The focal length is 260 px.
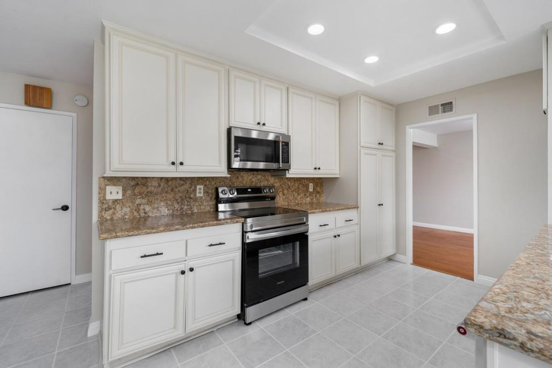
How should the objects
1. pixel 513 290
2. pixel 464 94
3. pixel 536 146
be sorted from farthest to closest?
1. pixel 464 94
2. pixel 536 146
3. pixel 513 290

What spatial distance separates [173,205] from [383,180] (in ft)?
9.32

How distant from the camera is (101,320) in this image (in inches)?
80.0

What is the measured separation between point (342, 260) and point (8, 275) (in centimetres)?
375

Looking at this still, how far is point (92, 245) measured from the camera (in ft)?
6.98

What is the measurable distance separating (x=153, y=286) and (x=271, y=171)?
1.82m

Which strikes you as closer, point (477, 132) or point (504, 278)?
point (504, 278)

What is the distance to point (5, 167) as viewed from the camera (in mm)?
2752

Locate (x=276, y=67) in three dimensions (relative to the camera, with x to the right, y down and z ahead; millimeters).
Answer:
(8, -1213, 2656)

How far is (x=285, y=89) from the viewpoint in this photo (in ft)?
9.83

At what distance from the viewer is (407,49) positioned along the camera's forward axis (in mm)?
2471

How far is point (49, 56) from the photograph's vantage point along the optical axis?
94.4 inches

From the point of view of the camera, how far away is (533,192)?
2717mm

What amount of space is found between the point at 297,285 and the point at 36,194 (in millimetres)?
3098

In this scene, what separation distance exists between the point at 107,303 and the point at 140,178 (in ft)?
3.63

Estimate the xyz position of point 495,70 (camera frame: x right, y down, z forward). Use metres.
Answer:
(2.33, -1.21, 2.72)

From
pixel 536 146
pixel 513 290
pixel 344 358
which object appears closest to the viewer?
pixel 513 290

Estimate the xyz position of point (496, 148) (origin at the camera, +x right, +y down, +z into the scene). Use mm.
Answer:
(2555, -412, 2965)

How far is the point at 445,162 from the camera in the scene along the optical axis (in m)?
6.51

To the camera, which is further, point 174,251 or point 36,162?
point 36,162

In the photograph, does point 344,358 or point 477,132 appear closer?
point 344,358

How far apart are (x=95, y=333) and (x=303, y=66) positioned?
3.08 metres

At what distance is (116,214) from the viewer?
2.24m
